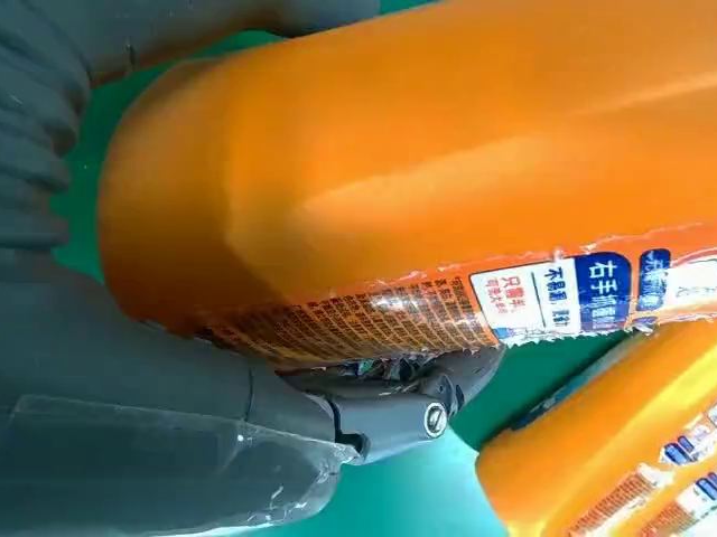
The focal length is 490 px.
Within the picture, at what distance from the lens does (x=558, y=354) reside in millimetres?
279

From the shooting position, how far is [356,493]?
29.4 cm

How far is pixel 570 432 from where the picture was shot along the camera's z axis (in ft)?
0.863

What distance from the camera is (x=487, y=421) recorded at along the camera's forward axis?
29.4 cm

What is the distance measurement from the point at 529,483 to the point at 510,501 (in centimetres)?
1.5

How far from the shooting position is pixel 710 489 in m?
0.305

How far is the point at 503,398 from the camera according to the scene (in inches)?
11.26

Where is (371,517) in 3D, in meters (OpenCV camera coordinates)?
(0.009, 0.163, 0.314)

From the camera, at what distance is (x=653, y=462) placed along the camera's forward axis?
24.7 centimetres

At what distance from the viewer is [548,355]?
276 mm

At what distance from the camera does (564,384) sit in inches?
11.52

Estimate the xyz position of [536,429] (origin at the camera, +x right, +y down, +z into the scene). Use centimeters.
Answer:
(10.5, 9.6, 27.8)

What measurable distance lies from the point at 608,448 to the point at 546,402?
0.157 ft

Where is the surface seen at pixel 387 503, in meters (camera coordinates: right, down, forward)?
(0.019, 0.152, 0.311)
